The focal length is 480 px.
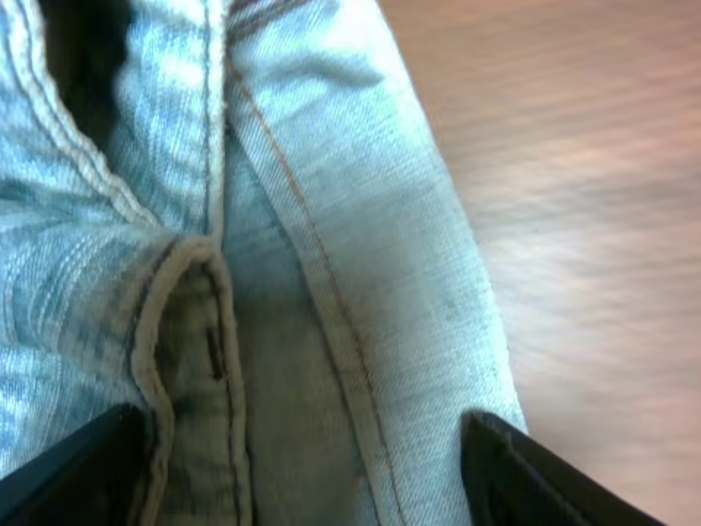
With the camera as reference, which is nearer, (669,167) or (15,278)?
(15,278)

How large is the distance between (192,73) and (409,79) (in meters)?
0.049

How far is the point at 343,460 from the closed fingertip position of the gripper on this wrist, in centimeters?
1.6

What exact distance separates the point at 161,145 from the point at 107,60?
0.079 feet

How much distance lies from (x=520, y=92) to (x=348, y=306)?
0.211 feet

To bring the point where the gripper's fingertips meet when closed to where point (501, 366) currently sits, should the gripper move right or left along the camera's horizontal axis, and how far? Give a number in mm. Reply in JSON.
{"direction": "right", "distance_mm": 42}

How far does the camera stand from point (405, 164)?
108 mm

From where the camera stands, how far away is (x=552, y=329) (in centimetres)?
10.9

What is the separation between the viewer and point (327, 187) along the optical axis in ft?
0.353

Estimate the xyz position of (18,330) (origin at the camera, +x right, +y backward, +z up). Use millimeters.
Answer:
(-67, -89, -14)

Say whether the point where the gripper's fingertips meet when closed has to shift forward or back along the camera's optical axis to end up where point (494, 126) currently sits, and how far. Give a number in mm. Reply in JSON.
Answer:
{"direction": "forward", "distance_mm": 20}

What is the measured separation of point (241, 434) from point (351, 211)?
0.055 m

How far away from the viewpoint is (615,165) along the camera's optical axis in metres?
0.111

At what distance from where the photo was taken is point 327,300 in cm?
10.7

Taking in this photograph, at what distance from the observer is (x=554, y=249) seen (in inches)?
4.35

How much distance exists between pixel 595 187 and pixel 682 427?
2.11 inches

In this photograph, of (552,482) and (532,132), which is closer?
(552,482)

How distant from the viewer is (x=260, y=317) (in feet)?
0.357

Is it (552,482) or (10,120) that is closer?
(552,482)

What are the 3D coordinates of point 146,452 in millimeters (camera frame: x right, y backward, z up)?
(-40, -90, -37)

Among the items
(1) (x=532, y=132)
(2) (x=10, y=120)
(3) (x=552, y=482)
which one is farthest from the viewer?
(1) (x=532, y=132)

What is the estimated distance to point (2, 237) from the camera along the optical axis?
92 millimetres

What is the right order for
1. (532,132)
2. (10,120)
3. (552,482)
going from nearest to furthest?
(552,482)
(10,120)
(532,132)

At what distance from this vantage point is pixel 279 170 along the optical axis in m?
0.108

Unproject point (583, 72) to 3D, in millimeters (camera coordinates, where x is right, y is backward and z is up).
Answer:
(53, -114, 44)

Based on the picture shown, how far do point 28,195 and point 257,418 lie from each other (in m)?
0.073

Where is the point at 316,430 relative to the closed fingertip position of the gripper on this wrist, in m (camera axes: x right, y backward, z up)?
(0.002, -0.010, -0.003)
